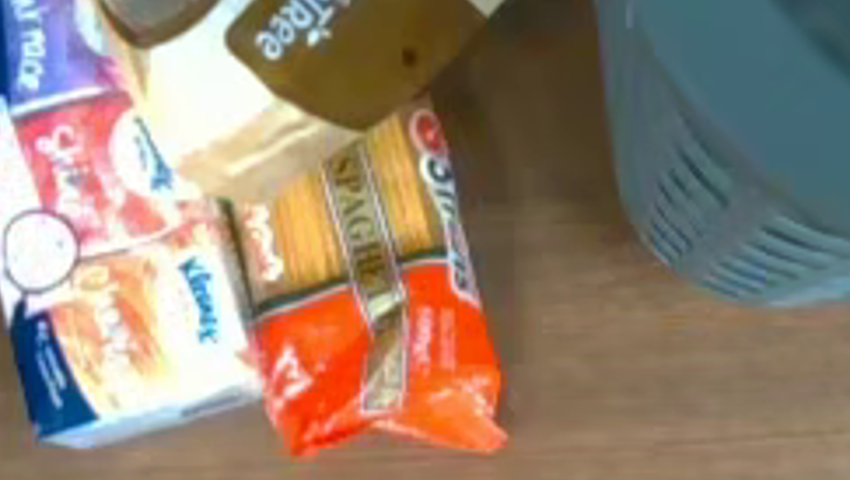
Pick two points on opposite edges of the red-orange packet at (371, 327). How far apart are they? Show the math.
Actual span ≈ 9.7 cm
Edges: (340, 154), (390, 430)
Apparent span = sqrt((390 - 340)^2 + (430 - 154)^2) = 280 px
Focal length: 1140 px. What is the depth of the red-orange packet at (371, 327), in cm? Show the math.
Distance from the camera = focal length * actual span / apparent span = 1140 * 9.7 / 280 = 39.5 cm
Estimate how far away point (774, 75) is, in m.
0.175
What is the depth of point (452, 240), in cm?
40.2
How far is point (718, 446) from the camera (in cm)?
43.0
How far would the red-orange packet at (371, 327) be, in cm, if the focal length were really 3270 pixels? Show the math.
Distance from the camera = focal length * actual span / apparent span = 3270 * 9.7 / 280 = 113.3 cm
